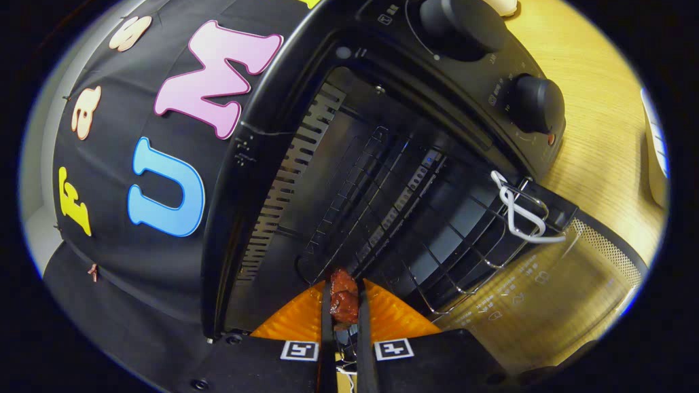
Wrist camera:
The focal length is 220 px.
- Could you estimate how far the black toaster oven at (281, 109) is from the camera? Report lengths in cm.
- Somewhere near 6.3 centimeters.
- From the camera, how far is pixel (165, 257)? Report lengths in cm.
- It's roughly 58.4 centimeters from the lens.
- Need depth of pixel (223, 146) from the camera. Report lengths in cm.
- The camera is 53.8 centimeters from pixel (223, 146).
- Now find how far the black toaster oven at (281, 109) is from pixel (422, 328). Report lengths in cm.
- Best guess: 11.6 centimeters.
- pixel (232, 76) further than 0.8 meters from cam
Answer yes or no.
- No
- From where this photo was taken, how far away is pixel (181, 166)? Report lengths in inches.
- 20.6 inches or so.
